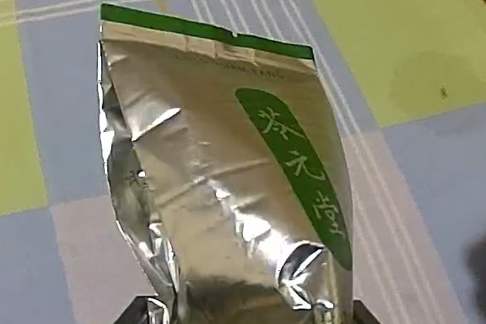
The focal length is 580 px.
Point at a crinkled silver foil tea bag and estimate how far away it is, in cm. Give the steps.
Pixel: (234, 212)
Endpoints: (126, 240), (350, 226)
Apparent size = √((350 - 126)² + (240 - 226)²) = 224 px
Actual size ≈ 5.5 cm
Depth = focal length × actual size / apparent size = 580 × 5.5 / 224 = 14.2 cm
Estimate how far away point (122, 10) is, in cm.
16.2
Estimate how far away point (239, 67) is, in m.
0.16
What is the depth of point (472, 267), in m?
0.23
